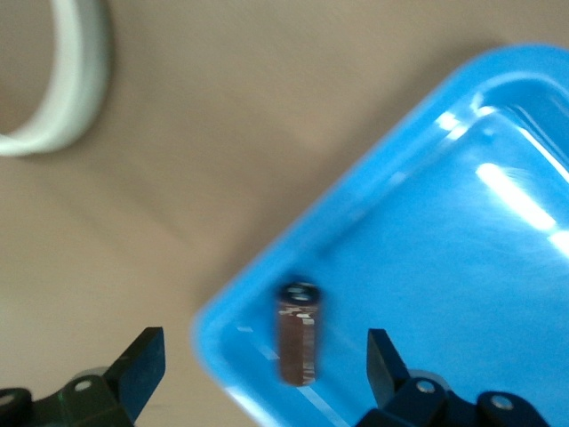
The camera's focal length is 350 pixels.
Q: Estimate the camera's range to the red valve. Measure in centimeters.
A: I can't see the red valve here.
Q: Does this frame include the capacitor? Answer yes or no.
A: Yes.
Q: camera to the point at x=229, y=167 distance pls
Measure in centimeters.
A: 22 cm or so.
